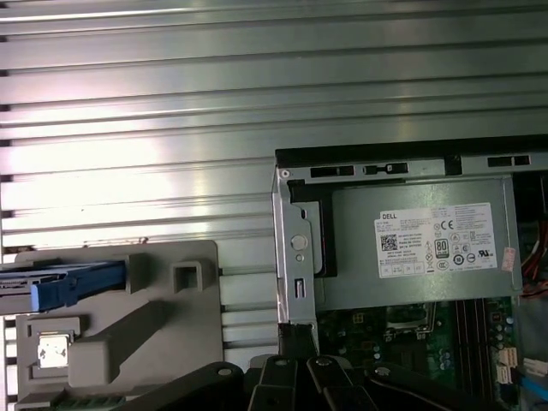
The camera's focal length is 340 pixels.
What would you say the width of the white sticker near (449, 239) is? 4.1 centimeters
